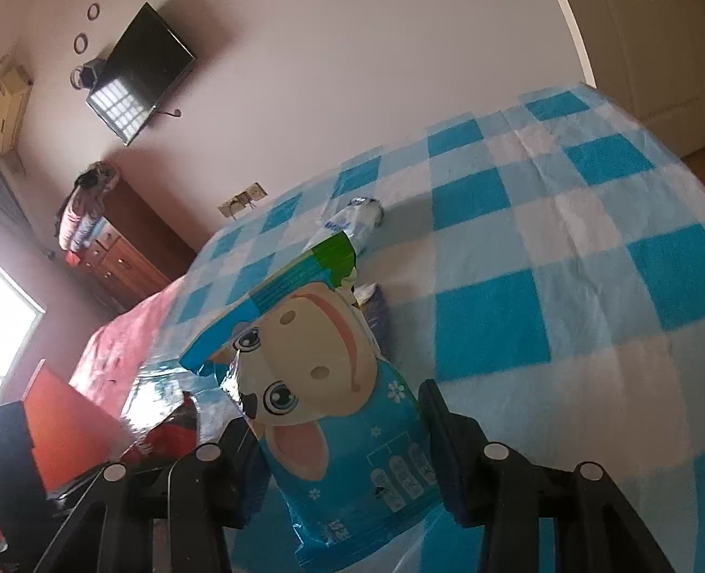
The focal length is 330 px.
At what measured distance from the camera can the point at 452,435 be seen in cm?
8.0

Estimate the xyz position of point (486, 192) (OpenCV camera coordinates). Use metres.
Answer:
(0.096, -0.069, 0.220)

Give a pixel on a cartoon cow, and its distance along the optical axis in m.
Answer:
(317,380), 0.093 m

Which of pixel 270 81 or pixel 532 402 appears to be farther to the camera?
pixel 270 81

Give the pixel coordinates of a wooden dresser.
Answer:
(123,250)

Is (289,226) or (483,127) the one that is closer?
(483,127)

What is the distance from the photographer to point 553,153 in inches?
8.07

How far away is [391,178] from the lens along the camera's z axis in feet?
1.018

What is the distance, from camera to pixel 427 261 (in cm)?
20.9

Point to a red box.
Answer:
(69,423)

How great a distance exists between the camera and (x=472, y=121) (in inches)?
11.98

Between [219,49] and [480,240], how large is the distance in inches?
58.83

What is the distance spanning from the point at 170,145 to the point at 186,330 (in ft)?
5.339

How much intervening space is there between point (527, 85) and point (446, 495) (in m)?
1.420

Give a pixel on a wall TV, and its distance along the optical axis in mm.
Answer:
(139, 73), 1082 mm

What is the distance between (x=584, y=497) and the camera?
51 mm

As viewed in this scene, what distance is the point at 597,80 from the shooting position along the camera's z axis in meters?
0.594

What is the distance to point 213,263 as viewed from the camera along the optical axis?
44.4 cm

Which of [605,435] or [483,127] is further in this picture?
[483,127]

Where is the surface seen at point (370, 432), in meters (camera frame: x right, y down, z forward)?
(0.005, 0.043, 0.091)

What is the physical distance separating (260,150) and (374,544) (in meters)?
1.661
